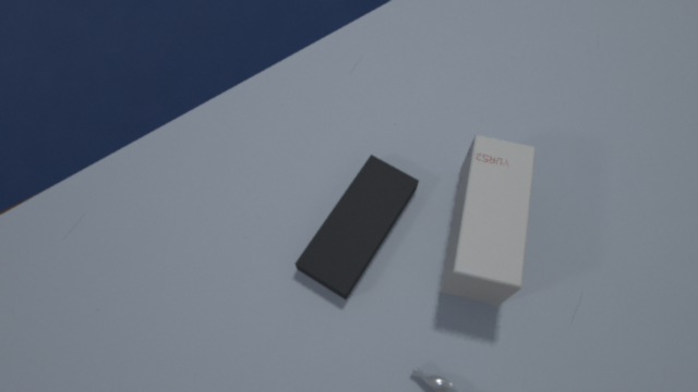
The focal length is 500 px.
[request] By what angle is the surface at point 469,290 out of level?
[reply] 90°
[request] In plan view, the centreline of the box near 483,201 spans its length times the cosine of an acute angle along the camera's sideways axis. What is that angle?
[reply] 76°
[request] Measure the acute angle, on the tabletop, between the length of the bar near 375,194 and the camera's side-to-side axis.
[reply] 58°
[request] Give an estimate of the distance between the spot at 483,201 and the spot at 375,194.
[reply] 0.059 m
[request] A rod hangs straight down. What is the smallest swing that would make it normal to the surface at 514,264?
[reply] 0°
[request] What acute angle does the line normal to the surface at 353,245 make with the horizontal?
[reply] 90°
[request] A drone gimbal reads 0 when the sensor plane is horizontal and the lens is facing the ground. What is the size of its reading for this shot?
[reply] 24°
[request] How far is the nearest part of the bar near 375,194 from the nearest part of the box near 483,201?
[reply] 0.022 m
